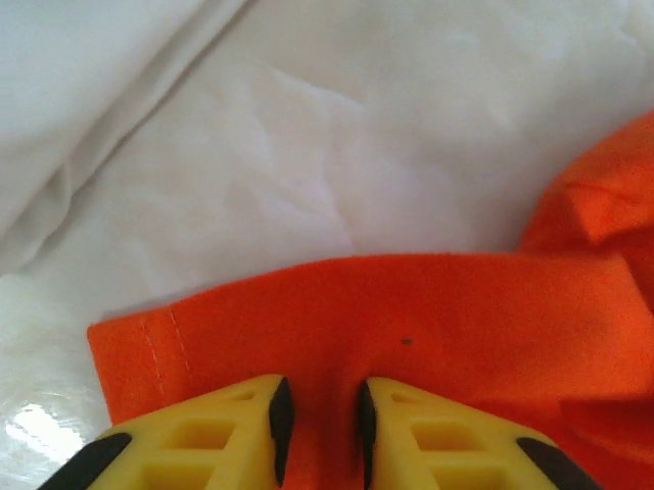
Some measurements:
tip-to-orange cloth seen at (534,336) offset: 5 centimetres to the right, then 1 centimetre up, then 0 centimetres forward
